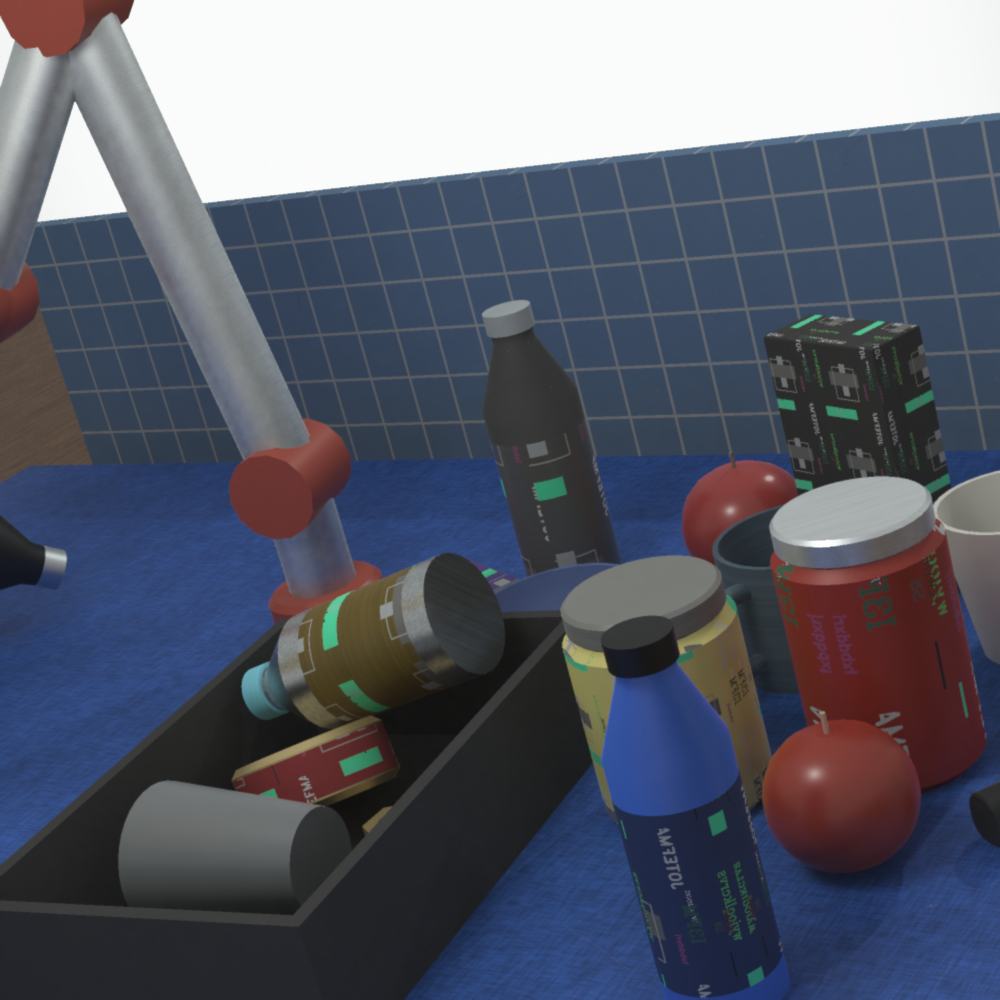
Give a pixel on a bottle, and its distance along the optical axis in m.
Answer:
(686, 825), 0.886 m

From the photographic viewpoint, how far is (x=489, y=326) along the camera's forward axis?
1322 mm

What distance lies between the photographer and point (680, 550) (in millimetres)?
1418

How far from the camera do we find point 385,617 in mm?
1129

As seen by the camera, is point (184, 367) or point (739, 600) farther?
point (184, 367)

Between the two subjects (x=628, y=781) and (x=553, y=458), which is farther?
(x=553, y=458)

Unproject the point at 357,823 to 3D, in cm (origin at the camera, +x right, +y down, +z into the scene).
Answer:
(-7.6, 17.2, 116.9)

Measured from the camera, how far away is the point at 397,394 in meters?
1.82

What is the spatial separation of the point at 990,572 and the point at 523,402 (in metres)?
0.32

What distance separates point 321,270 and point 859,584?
890 mm

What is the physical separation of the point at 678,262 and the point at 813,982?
2.562ft

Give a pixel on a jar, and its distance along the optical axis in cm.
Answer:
(879,619), 101.7 cm

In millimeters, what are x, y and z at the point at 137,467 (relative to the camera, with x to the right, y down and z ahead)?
(-315, -28, 1907)

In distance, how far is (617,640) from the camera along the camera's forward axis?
884 mm

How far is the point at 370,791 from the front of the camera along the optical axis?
1.20 meters

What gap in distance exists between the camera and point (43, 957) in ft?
3.34

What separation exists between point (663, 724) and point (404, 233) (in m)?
0.93

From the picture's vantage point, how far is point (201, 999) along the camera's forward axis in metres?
0.98

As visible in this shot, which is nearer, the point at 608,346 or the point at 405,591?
the point at 405,591
